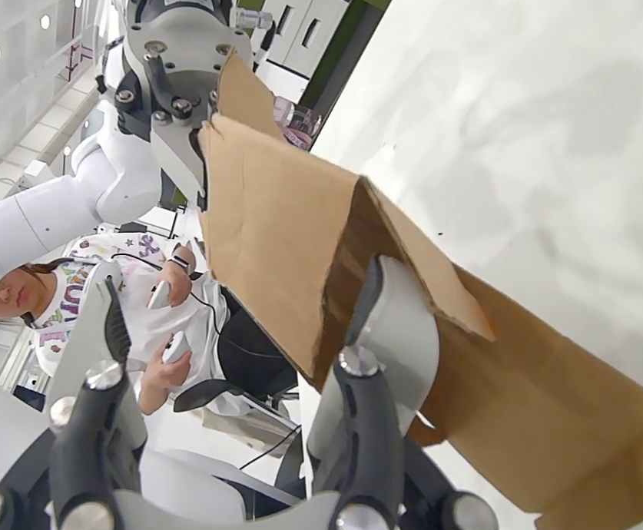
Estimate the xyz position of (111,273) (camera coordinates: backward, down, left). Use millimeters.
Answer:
(-773, 17, 483)

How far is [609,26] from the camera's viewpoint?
22.6 centimetres

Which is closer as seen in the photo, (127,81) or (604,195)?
(127,81)

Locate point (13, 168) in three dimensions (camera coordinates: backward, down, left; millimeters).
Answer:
(-4666, -1488, 4586)

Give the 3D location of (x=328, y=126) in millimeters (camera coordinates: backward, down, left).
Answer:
(-586, -217, -9)

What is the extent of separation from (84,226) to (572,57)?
512 millimetres

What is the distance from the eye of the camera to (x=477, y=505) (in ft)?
0.247

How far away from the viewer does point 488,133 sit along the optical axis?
291 millimetres

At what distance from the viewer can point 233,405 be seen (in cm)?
86.2

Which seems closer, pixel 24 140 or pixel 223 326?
pixel 223 326

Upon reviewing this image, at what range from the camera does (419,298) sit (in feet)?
0.329

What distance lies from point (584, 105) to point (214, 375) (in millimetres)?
775

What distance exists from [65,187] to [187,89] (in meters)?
0.340

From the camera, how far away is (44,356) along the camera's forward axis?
0.711m

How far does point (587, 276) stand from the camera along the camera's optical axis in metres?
0.206

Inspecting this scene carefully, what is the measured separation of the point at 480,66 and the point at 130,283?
777mm

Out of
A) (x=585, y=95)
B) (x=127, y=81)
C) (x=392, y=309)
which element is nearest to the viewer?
(x=392, y=309)

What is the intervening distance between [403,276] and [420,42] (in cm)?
39.0

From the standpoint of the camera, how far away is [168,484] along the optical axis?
42.7cm

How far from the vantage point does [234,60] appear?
184 mm

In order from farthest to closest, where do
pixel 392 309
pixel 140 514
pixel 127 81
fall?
pixel 127 81, pixel 392 309, pixel 140 514

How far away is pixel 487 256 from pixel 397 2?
0.379 metres

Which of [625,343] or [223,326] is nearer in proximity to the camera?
[625,343]
